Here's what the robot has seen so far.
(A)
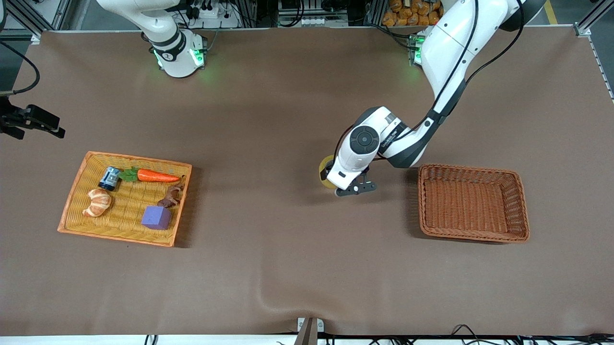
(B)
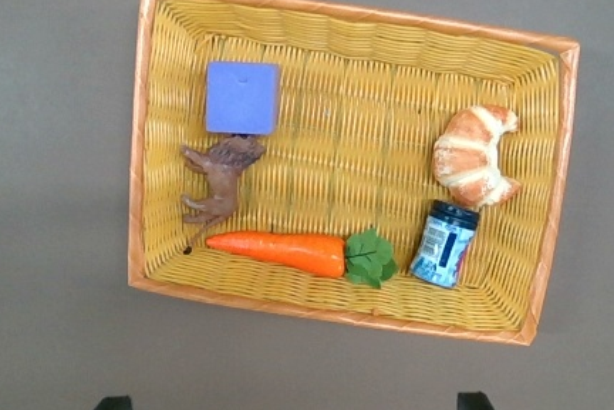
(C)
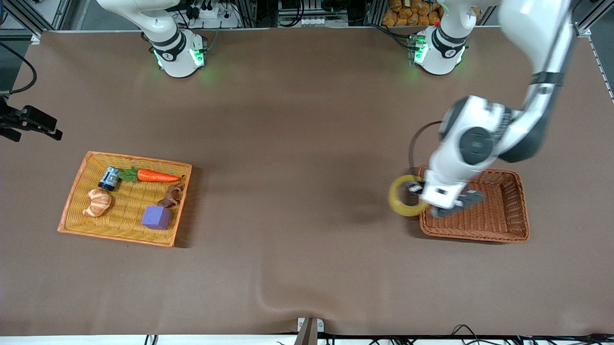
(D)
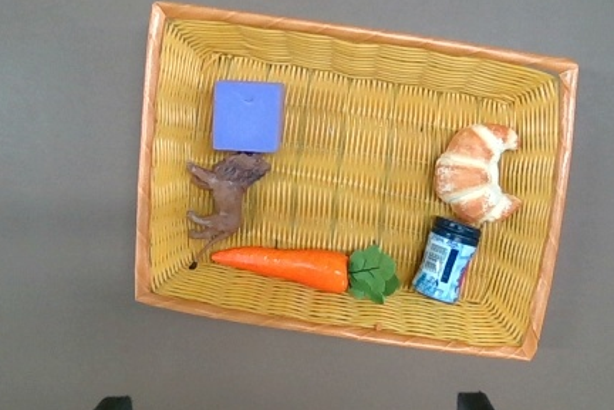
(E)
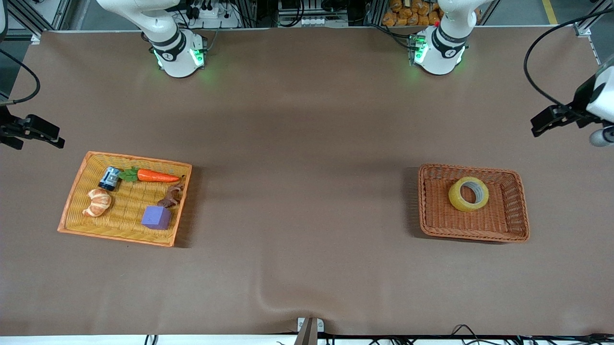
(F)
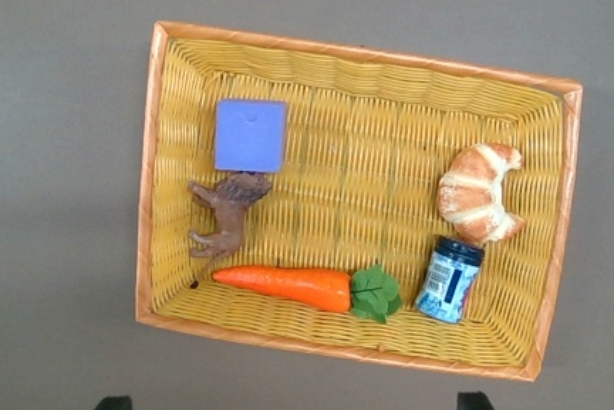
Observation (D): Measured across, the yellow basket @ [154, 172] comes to 0.390 meters.
